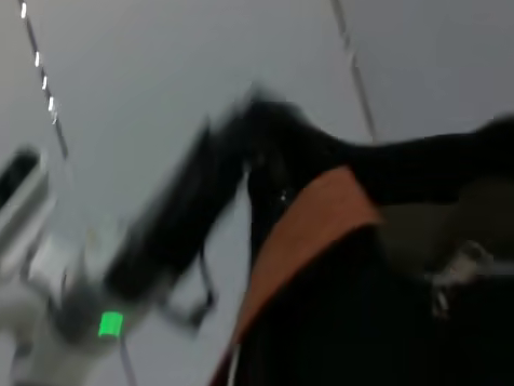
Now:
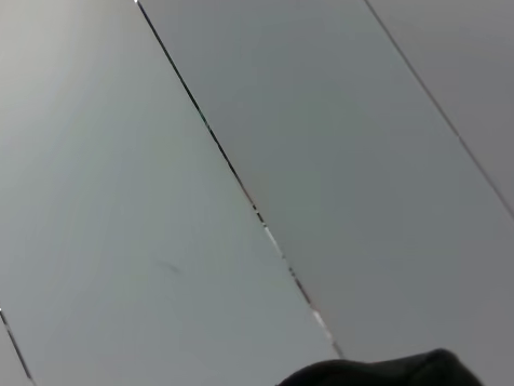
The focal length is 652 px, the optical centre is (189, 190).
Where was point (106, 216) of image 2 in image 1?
out of view
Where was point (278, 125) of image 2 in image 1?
out of view
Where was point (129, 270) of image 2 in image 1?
[183, 52]
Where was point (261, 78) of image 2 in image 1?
out of view
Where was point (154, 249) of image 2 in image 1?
[216, 33]
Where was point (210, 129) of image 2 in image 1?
out of view
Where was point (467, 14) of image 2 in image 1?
out of view
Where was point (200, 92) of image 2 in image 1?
out of view
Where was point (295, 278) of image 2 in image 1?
[364, 96]
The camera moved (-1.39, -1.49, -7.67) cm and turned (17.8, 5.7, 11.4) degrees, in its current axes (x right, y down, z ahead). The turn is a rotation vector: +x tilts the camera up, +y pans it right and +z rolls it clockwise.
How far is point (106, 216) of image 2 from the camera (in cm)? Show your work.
In image 1: out of view, so can't triangulate
Depth by eye ≈ 91.8 cm
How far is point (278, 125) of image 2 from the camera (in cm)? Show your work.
In image 1: out of view, so can't triangulate
Depth by eye ≈ 98.4 cm
